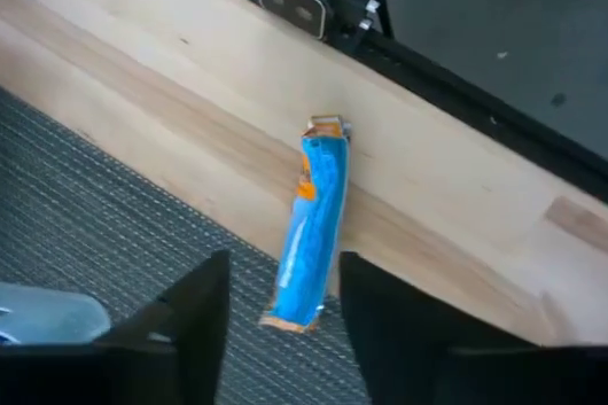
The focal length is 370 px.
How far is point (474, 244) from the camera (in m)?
0.216
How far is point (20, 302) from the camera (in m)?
0.237
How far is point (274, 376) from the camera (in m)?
0.248
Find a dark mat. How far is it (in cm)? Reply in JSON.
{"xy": [87, 210], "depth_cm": 25.7}
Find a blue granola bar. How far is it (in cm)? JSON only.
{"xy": [314, 226], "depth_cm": 20.9}
